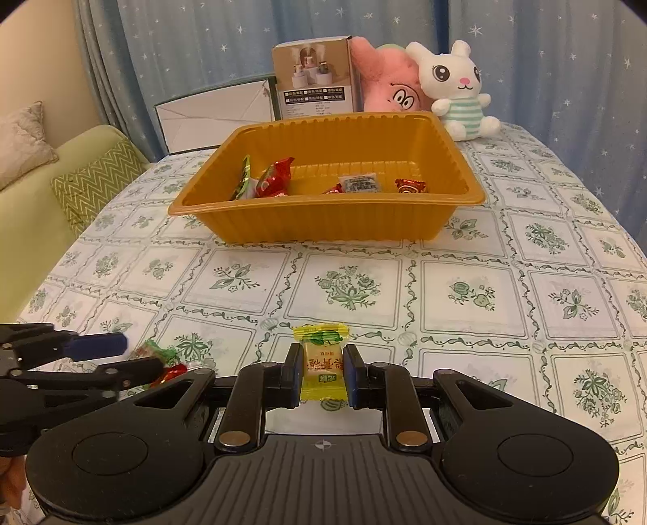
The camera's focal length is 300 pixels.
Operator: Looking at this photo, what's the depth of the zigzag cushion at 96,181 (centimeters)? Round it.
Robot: Around 90 cm
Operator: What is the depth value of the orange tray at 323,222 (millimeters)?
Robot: Around 255 mm
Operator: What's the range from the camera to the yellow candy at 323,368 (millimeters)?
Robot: Around 134 mm
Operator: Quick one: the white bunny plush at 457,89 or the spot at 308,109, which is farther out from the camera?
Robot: The spot at 308,109
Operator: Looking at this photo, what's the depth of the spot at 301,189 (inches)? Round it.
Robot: Around 14 in
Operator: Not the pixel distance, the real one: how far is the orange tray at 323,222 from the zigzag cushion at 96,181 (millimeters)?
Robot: Around 1153 mm
